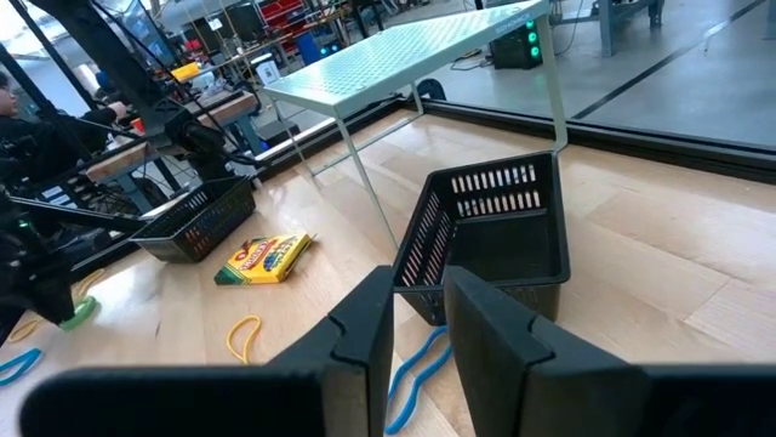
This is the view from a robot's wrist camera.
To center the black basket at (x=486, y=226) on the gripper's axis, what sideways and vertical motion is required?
Right 81 millimetres, down 79 millimetres.
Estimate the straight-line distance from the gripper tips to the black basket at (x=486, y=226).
About 265 millimetres.
